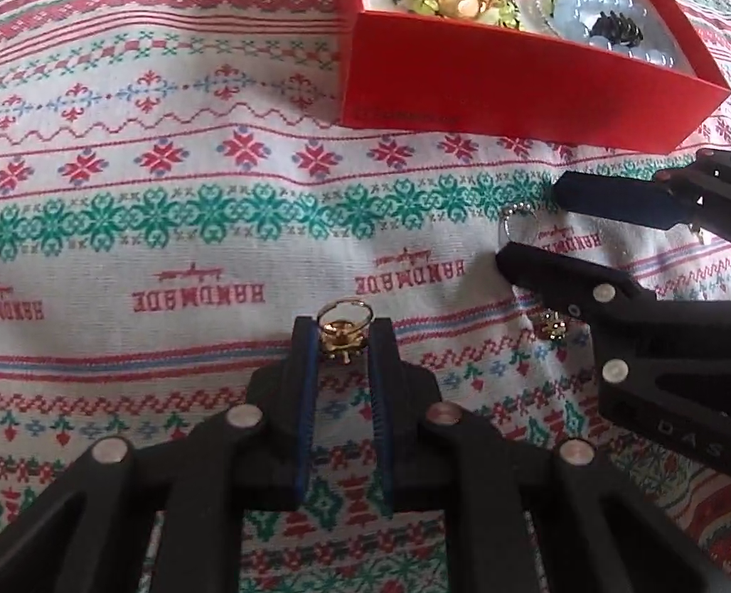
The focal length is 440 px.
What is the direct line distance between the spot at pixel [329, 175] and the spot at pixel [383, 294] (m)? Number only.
0.046
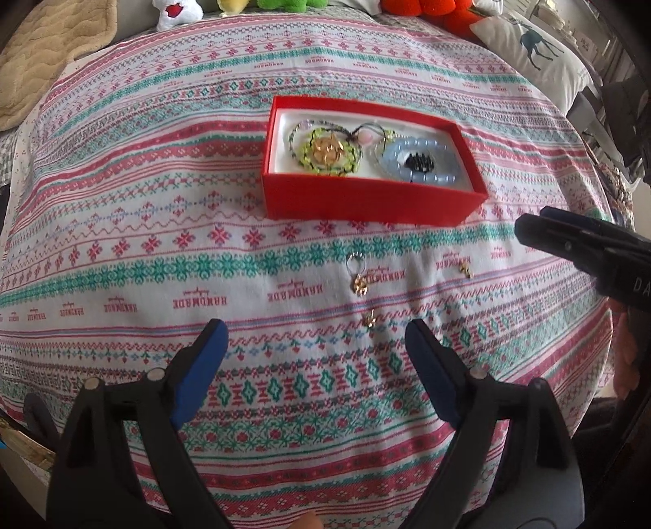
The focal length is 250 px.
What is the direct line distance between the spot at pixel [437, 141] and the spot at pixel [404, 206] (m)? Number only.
0.085
